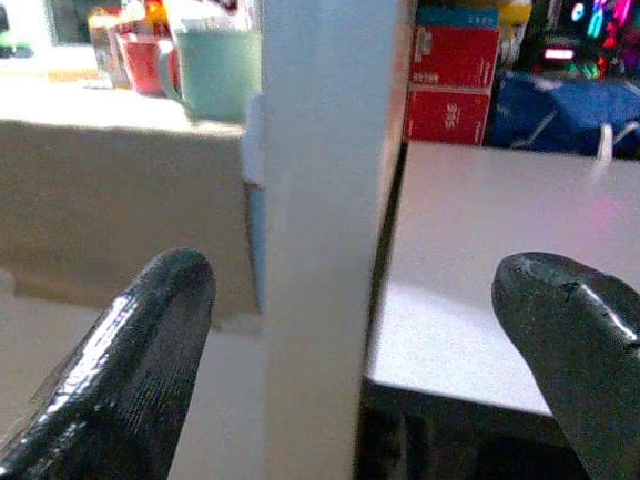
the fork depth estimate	Not in frame.
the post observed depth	322 millimeters.
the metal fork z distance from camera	Not in this picture.
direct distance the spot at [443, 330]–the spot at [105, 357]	185 millimeters.
